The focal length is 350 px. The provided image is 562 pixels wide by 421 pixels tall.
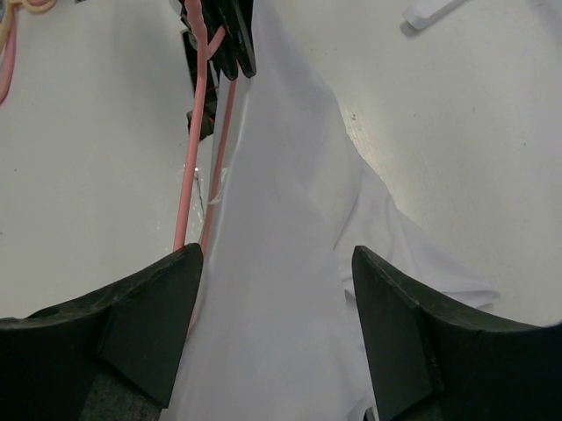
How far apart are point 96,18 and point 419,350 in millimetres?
766

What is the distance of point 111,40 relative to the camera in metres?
0.60

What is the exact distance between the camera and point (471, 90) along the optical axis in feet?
1.55

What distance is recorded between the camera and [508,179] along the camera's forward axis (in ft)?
1.43

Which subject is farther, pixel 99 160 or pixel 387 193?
pixel 99 160

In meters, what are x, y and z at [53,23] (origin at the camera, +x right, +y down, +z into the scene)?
(-0.440, -0.346, 0.637)

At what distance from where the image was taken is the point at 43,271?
526mm

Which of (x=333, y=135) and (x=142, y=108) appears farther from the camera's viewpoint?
(x=142, y=108)

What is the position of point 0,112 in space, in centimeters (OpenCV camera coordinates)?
(-51.6, -17.1, 61.0)

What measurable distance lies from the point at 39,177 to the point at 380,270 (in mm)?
639

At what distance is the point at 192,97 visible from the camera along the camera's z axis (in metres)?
0.55

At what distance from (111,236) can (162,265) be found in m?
0.47

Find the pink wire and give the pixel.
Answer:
(189, 167)

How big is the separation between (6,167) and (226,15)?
607mm

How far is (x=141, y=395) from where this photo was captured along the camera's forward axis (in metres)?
0.09

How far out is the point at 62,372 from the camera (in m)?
0.06

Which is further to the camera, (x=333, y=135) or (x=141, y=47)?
(x=141, y=47)

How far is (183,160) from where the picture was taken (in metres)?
0.53
